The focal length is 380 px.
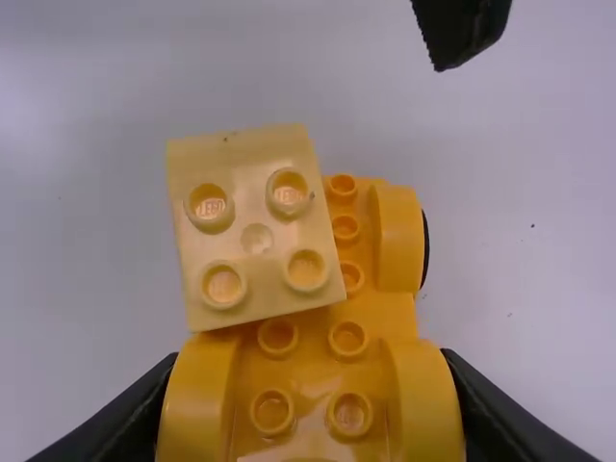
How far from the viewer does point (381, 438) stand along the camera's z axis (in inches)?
2.99

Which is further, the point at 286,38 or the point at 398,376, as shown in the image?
the point at 286,38

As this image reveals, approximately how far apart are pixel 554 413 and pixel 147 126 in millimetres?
174

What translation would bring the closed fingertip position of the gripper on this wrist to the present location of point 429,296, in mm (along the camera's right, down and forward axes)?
(37, -16, 23)

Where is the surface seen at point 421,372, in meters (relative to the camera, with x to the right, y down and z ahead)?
(0.021, 0.026, 0.072)

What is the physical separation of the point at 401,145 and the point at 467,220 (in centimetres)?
4.2

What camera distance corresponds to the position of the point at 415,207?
98mm

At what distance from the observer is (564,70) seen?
18.9cm

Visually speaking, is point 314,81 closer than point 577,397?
No

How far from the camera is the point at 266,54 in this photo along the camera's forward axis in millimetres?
191

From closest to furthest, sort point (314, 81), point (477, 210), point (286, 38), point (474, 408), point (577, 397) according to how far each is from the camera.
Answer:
point (474, 408) < point (577, 397) < point (477, 210) < point (314, 81) < point (286, 38)

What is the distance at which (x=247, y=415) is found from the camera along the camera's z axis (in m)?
0.078

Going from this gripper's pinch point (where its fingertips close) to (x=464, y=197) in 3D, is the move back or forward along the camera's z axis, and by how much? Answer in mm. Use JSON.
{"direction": "forward", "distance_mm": 45}

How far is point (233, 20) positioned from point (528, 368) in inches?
8.53

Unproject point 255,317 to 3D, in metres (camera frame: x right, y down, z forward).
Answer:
(-0.011, 0.016, 0.075)

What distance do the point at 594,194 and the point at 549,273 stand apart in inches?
1.75

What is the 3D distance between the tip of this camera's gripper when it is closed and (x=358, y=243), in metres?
0.035

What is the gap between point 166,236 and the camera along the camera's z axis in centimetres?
13.0

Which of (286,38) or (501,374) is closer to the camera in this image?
(501,374)

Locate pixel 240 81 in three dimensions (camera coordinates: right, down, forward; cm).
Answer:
(-3.3, -7.3, 17.9)

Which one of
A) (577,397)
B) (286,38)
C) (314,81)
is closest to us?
(577,397)

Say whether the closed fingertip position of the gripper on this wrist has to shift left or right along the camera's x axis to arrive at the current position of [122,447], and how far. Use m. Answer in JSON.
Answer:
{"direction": "left", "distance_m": 0.032}

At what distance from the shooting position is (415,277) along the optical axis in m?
0.095

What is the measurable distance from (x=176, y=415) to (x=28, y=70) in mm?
198

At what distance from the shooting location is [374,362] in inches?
3.30

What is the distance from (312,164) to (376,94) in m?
0.108

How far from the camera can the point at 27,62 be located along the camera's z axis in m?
0.187
